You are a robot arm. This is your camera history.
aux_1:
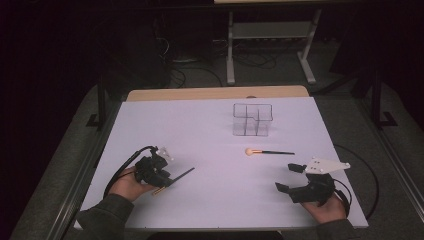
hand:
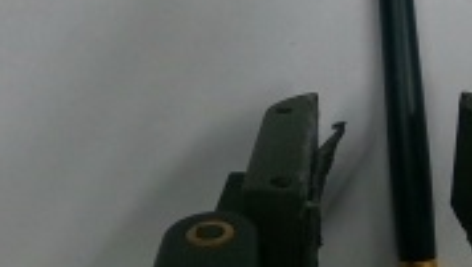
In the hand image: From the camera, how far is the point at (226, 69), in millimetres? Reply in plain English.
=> Its depth is about 122 millimeters.
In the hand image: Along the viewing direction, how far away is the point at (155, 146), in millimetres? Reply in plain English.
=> Approximately 123 millimeters.
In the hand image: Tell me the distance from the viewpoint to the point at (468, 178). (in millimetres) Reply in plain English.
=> The camera is 87 millimeters from the point at (468, 178).
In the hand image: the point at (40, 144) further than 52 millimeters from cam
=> yes
